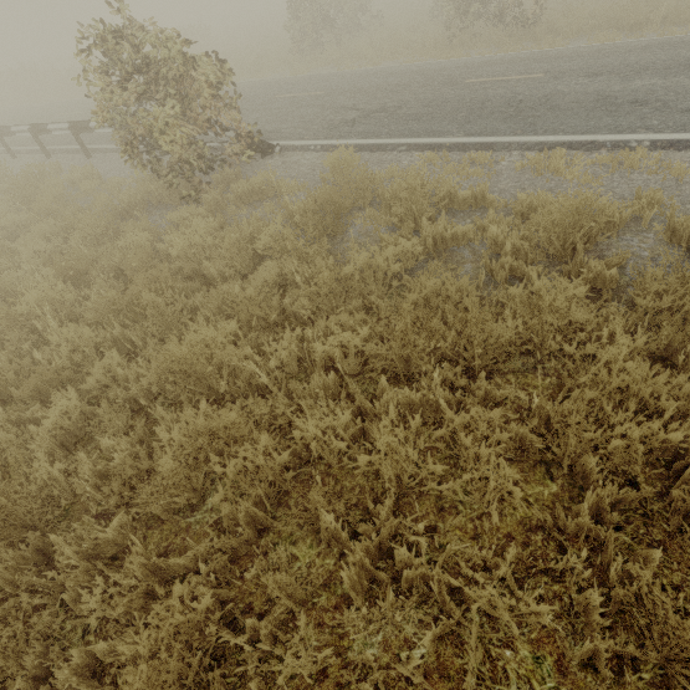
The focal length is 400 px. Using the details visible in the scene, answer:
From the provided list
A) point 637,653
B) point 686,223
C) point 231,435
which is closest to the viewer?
point 637,653

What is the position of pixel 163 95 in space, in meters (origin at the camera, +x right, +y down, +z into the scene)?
(-2.98, -4.12, 6.70)

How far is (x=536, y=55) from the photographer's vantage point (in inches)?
416

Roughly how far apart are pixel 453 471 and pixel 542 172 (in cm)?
502

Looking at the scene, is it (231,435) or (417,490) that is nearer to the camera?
(417,490)

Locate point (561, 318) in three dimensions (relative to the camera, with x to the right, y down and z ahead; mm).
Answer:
(1854, -222, 3328)

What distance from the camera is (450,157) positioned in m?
6.95

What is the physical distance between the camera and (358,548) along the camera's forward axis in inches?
92.6

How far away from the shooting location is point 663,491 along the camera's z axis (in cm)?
260

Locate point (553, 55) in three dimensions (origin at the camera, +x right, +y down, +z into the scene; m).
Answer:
(5.47, -7.56, 10.18)

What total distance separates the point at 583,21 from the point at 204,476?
16686 millimetres

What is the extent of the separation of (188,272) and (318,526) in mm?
4049

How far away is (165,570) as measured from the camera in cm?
281

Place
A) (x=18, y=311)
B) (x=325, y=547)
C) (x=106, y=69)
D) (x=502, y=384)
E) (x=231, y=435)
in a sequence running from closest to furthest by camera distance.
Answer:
(x=325, y=547) < (x=231, y=435) < (x=502, y=384) < (x=18, y=311) < (x=106, y=69)

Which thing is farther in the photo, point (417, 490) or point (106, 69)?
point (106, 69)

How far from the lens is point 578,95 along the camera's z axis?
24.4 feet

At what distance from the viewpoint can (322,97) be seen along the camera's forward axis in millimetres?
11030

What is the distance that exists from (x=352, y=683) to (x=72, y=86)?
3279 centimetres

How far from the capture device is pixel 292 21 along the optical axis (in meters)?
17.7

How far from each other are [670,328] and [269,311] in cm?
361

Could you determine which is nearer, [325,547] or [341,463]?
[325,547]

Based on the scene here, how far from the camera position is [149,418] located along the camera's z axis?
4032 mm

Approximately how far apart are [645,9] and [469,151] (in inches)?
457
